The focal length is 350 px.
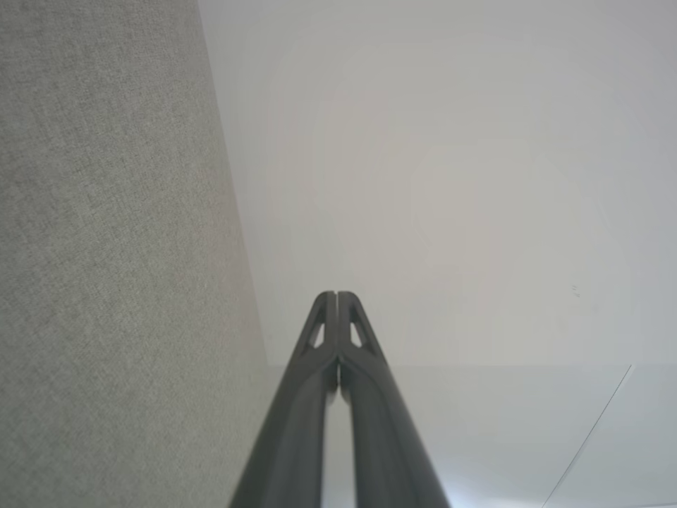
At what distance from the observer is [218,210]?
346 millimetres

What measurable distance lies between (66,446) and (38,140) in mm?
145

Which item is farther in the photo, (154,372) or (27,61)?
(154,372)

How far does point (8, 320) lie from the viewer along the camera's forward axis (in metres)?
0.137

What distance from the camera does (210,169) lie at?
330mm

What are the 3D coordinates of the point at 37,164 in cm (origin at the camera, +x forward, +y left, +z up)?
(14.8, 13.2, 3.9)

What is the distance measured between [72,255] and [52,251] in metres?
0.011

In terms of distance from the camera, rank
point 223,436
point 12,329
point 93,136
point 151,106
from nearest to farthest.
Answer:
point 12,329 < point 93,136 < point 151,106 < point 223,436

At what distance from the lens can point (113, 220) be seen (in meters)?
0.194

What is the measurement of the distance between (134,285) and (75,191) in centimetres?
6.7

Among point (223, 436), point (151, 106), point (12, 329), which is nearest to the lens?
point (12, 329)

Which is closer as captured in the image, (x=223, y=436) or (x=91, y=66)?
(x=91, y=66)

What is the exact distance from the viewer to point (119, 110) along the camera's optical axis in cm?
19.8

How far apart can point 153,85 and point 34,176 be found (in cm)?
12.1

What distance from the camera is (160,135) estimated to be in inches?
9.47

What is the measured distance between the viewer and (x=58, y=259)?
0.159m

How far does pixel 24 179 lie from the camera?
14.2 centimetres

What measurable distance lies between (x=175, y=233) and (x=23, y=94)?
13.1 cm

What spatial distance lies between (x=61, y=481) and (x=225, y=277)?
0.720 ft

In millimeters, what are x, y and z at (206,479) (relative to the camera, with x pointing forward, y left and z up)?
(318, 120, -206)

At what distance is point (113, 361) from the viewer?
19.5cm

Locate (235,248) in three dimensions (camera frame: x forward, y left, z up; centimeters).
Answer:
(40.6, 11.9, 0.7)

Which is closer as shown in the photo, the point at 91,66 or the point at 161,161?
the point at 91,66
